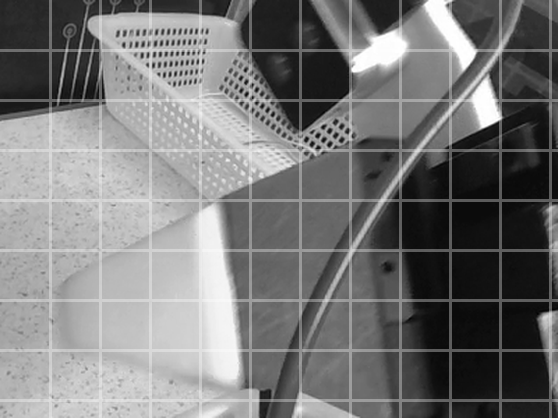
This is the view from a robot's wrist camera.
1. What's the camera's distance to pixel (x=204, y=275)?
96 mm
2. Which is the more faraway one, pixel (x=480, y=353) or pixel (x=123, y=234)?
Pixel (x=123, y=234)
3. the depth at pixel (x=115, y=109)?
637 mm
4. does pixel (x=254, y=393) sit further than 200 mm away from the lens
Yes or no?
No
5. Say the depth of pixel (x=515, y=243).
104 mm
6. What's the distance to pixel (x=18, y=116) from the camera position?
591 mm
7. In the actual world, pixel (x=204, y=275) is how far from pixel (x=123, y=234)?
432 mm
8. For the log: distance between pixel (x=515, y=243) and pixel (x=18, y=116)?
600 mm
